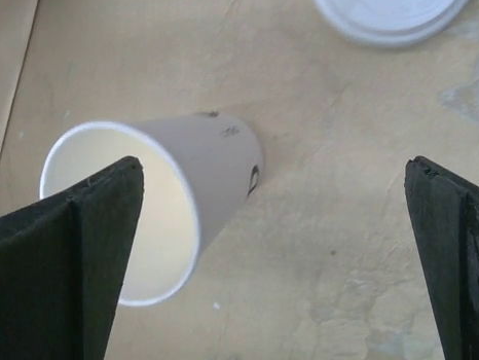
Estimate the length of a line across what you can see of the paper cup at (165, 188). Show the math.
Actual size ≈ 6.8 cm
Edge pixels: (115, 121), (207, 245)
Apparent size = √((207 − 115)² + (245 − 121)²) = 154 px
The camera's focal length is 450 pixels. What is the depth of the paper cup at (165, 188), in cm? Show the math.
Depth = focal length × actual size / apparent size = 450 × 6.8 / 154 = 19.9 cm
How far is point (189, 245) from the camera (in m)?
0.209
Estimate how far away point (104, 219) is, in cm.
11.6
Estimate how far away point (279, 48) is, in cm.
27.8
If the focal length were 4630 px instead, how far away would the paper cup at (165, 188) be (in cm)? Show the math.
Depth = focal length × actual size / apparent size = 4630 × 6.8 / 154 = 204.4 cm
